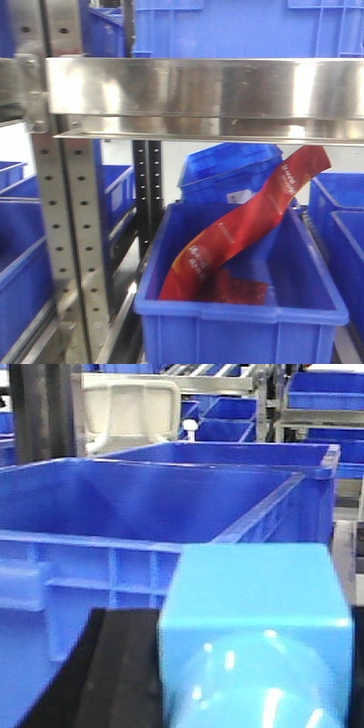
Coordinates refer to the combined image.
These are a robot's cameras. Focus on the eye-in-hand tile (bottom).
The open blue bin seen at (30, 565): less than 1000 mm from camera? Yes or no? yes
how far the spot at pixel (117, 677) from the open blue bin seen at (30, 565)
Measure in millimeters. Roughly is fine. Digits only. 327
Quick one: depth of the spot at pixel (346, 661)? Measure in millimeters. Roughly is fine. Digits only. 101
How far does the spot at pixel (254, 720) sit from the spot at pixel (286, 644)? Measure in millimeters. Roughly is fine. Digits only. 15
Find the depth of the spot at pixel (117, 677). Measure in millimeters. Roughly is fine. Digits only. 99
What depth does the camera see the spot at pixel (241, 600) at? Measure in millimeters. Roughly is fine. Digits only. 105
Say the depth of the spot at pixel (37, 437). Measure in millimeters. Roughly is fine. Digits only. 935
